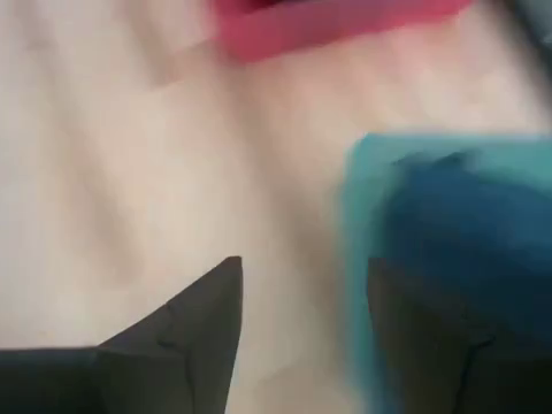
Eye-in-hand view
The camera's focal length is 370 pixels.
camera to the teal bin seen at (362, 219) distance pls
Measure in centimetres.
25.2cm.
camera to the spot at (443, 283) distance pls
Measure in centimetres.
24.5cm.
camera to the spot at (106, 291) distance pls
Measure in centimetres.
26.9cm.
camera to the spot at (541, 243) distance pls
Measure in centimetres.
19.3cm.
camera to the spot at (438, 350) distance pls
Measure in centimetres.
7.0cm.
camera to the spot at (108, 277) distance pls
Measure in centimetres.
27.1cm.
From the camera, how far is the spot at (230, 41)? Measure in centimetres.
31.8cm.
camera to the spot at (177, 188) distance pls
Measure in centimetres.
29.0cm.
